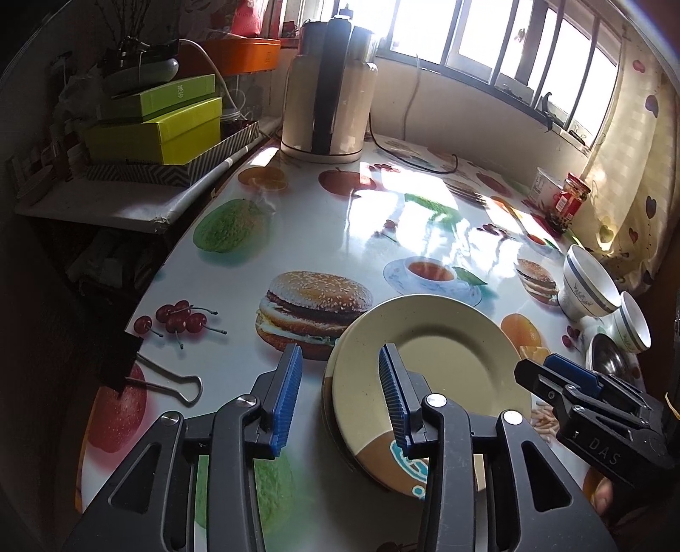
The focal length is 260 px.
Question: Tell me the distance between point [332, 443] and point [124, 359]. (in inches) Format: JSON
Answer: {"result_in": 6.7}

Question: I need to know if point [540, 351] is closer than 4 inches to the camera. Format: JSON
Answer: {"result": false}

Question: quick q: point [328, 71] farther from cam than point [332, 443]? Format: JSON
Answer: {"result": true}

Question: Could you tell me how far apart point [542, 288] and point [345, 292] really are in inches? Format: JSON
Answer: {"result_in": 11.0}

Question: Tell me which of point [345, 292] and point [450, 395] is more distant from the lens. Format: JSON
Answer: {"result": "point [345, 292]"}

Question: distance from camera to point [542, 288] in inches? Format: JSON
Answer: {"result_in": 10.9}

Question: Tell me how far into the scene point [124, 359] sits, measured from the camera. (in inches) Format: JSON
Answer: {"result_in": 5.8}

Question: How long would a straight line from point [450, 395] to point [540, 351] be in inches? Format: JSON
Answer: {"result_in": 5.9}

